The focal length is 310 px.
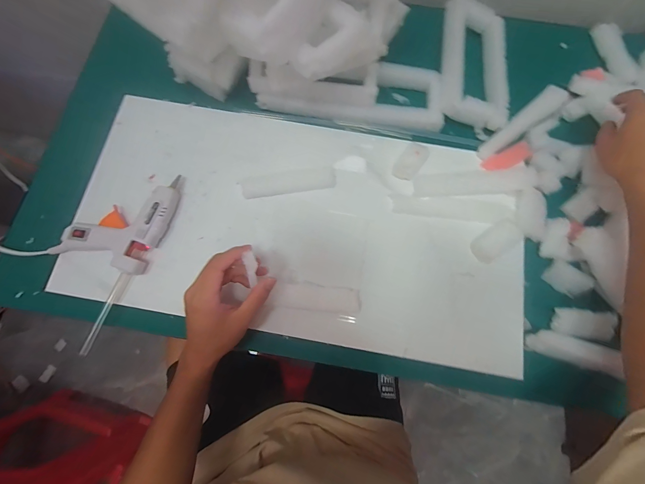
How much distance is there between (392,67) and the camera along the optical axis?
43.9 cm

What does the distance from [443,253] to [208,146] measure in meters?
0.36

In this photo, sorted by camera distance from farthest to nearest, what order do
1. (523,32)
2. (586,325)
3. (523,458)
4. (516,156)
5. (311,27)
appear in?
1. (523,458)
2. (523,32)
3. (516,156)
4. (586,325)
5. (311,27)

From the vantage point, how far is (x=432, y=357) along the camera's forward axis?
383 millimetres

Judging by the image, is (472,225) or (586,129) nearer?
(472,225)

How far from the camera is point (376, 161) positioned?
0.44 meters

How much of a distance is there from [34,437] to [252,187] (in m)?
1.17

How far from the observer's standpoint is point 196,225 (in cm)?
42.3

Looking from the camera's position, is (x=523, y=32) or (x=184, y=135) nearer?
(x=184, y=135)

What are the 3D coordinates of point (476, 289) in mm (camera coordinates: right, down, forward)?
(200, 62, 405)

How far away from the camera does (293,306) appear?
384mm

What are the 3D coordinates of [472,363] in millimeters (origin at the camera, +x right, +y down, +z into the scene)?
(184, 149, 384)

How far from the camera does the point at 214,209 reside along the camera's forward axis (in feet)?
1.40

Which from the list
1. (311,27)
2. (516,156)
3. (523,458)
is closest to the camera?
(311,27)

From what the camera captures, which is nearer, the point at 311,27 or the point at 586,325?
the point at 311,27

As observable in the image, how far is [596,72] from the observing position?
0.48m

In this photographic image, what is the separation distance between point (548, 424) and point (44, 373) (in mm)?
1693

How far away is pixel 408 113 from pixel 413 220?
163mm

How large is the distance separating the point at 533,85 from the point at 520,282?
1.031 ft

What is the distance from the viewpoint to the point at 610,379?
0.35 meters

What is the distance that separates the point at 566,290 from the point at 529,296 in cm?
4.8

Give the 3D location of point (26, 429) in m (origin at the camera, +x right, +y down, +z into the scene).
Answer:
(-0.901, 0.570, 0.953)

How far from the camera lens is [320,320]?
1.259 feet
